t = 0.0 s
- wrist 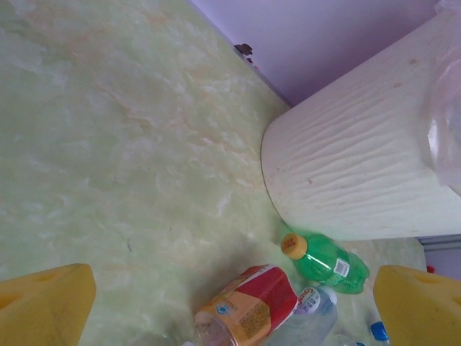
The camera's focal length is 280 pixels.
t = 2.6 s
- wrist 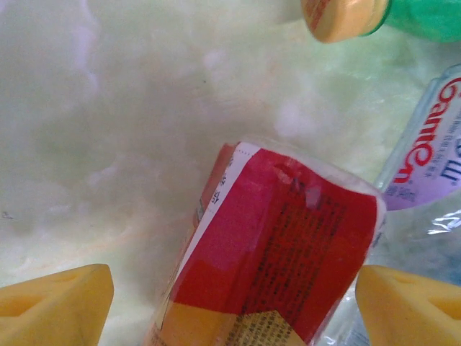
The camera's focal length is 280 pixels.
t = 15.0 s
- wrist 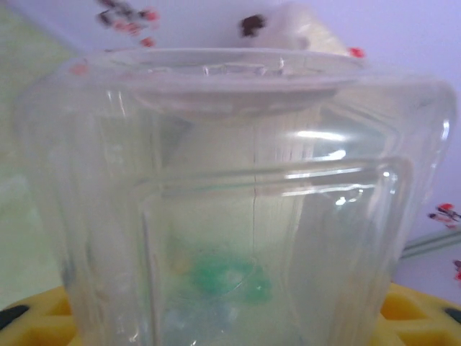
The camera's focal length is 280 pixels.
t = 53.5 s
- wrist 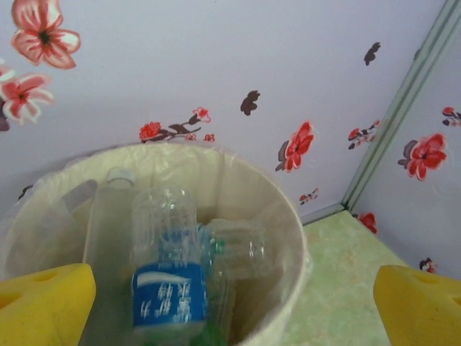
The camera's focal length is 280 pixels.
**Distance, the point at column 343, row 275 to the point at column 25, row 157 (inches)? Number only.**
24.1

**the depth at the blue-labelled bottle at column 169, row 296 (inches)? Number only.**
8.5

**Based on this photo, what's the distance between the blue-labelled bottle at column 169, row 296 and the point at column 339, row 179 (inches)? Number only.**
25.1

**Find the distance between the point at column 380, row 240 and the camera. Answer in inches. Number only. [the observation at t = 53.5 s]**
31.0

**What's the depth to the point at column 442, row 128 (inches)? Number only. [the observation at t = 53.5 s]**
24.0

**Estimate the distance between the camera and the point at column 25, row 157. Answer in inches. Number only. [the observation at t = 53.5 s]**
13.0

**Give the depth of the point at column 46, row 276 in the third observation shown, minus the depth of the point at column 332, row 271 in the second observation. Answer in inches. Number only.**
8.9

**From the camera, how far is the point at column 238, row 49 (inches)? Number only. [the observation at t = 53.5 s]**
15.3

